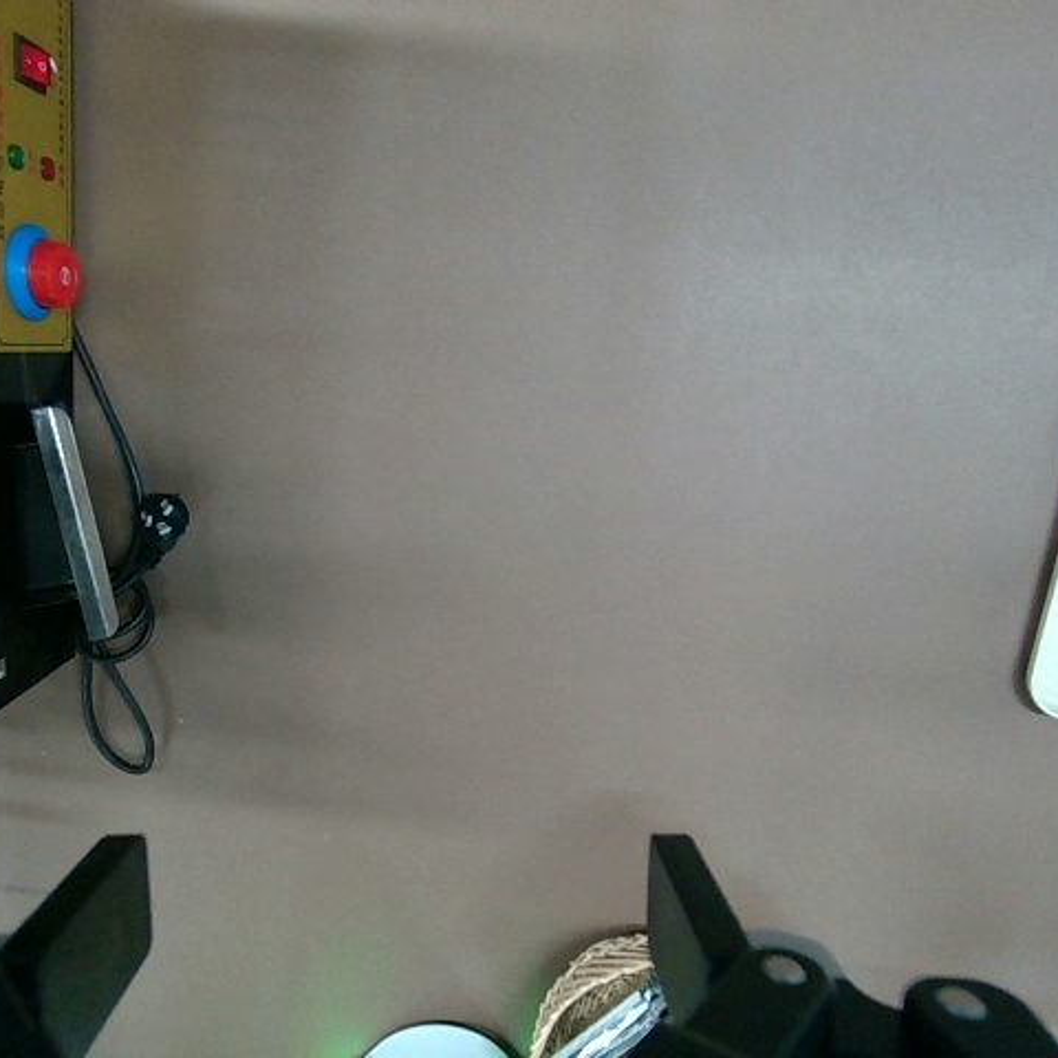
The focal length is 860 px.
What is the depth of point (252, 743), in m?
0.663
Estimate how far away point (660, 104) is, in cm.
54.6
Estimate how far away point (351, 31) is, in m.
0.546
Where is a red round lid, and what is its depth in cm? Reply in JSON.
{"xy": [54, 270], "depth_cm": 51.5}
